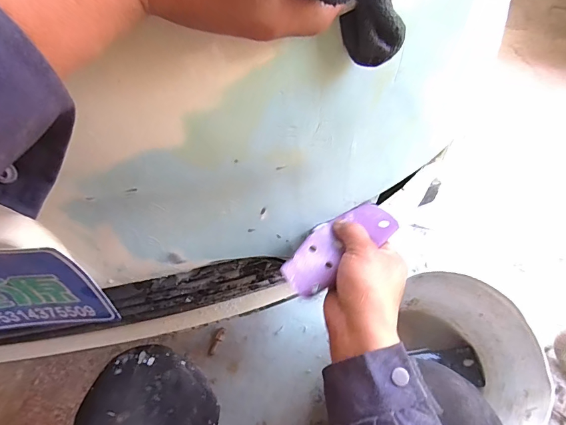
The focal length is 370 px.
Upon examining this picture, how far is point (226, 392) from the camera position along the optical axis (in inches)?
30.04

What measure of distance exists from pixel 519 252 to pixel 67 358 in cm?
103.8

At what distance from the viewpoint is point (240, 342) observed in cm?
81.4

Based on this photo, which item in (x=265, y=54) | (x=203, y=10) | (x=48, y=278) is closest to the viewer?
(x=203, y=10)

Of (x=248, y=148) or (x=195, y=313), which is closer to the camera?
(x=248, y=148)

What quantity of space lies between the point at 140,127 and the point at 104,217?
0.100 metres

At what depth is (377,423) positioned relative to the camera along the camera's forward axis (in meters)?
0.293

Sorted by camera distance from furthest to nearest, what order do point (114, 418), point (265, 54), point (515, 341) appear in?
1. point (515, 341)
2. point (114, 418)
3. point (265, 54)

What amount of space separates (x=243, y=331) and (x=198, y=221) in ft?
1.785

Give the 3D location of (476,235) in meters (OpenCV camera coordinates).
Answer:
(0.470, 0.056, 0.907)

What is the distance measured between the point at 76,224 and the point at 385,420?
29.4cm

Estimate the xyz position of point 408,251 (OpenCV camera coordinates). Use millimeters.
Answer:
(302, 94, 898)

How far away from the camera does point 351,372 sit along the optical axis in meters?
0.319

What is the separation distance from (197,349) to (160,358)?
0.951 ft

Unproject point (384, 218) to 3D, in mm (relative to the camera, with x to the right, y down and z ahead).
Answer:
(115, 6, 424)

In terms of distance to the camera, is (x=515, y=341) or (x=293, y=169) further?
(x=515, y=341)

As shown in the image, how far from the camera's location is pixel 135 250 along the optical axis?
35.3cm

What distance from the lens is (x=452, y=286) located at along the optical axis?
63.4 centimetres

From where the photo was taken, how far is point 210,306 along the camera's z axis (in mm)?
518

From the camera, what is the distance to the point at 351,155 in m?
0.356

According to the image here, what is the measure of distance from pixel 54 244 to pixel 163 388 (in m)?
0.274

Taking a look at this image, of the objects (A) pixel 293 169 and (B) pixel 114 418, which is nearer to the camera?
(A) pixel 293 169

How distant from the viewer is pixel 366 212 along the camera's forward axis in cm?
43.0
